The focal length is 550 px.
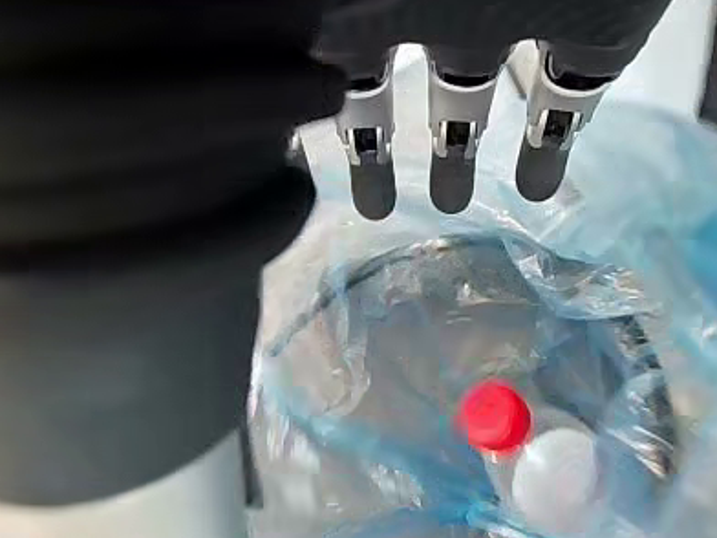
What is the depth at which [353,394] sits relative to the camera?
1.098 feet

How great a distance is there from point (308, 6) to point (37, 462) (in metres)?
0.06

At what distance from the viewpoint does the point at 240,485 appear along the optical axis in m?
0.09

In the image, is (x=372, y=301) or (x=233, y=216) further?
(x=372, y=301)

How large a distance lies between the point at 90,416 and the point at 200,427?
0.044 feet

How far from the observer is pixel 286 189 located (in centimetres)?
6.5

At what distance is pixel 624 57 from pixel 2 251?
0.10 metres

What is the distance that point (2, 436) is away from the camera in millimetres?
69

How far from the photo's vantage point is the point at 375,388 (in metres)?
0.33

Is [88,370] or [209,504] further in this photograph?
[209,504]

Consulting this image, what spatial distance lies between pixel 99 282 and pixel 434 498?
0.29 meters

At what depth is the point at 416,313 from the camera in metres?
0.33

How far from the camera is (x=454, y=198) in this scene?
0.604ft

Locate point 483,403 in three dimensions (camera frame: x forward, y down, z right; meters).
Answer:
(0.272, 0.066, 0.062)

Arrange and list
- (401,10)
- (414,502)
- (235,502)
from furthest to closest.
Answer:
(414,502), (235,502), (401,10)

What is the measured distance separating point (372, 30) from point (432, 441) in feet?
0.93

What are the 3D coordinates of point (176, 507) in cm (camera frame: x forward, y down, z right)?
(8.2, 3.3, -2.5)

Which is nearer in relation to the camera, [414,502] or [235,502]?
[235,502]

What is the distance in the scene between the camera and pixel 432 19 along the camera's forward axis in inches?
2.72

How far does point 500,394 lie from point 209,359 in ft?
0.73

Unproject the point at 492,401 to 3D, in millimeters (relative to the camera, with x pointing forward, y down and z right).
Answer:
(269, 65, 66)

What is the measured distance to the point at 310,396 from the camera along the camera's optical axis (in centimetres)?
33.9

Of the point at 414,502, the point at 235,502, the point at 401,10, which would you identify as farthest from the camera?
the point at 414,502
